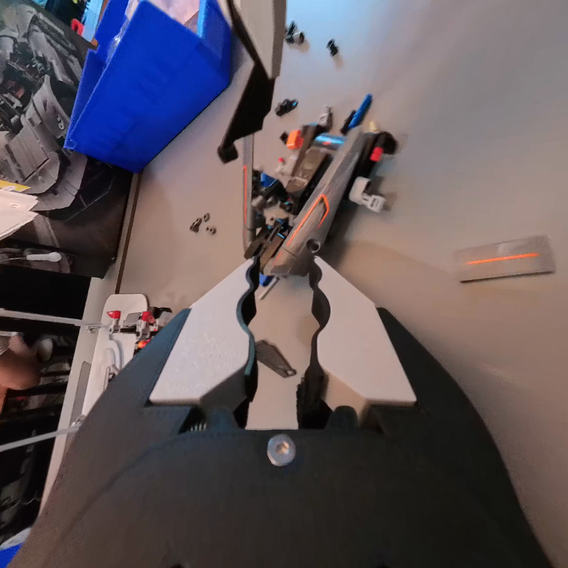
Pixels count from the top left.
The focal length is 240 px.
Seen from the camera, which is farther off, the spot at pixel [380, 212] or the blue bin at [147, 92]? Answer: blue bin at [147, 92]
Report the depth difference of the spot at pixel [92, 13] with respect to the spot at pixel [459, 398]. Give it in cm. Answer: 169.4
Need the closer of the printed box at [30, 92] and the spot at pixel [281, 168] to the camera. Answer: spot at pixel [281, 168]
